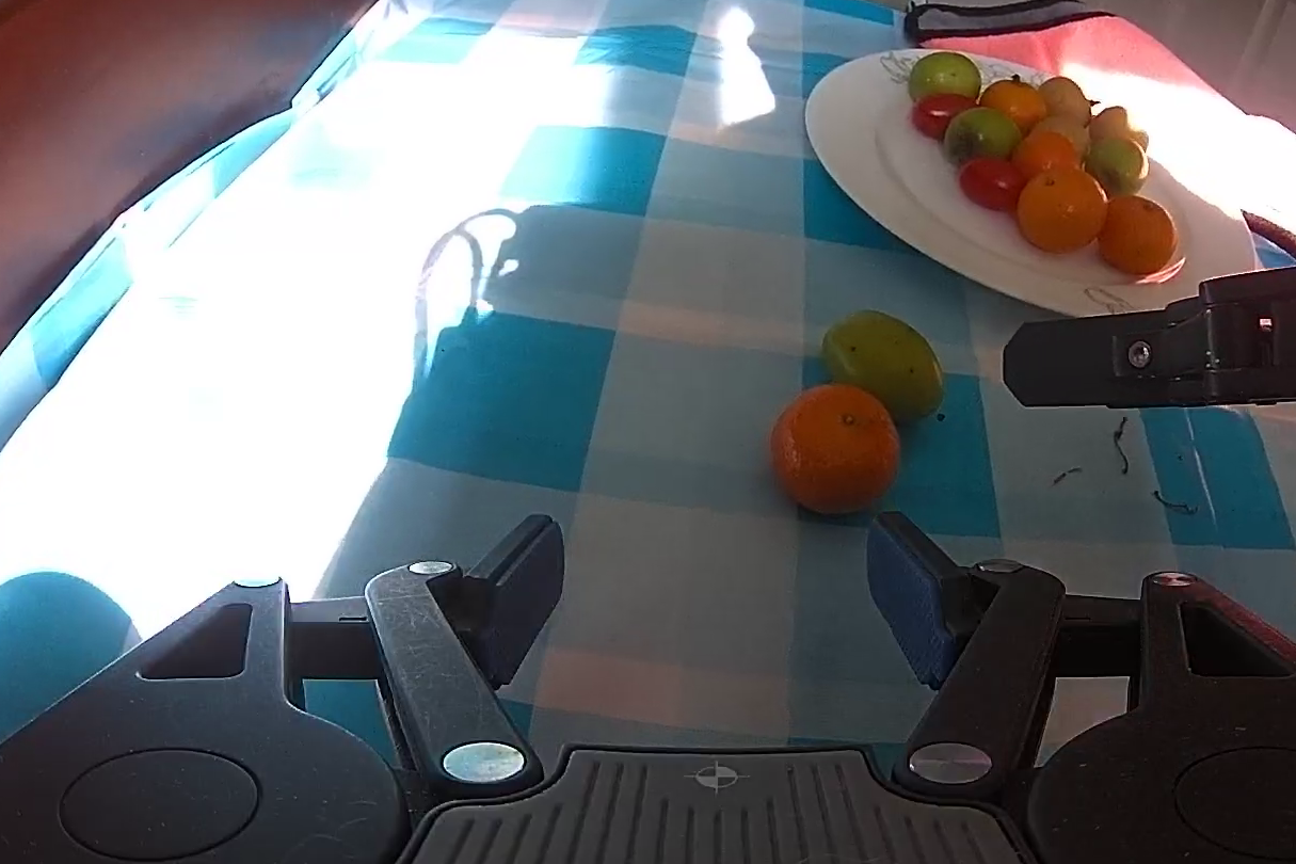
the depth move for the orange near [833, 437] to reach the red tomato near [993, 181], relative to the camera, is farther
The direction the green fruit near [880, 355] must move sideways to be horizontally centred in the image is left.
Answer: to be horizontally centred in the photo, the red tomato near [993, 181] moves left.
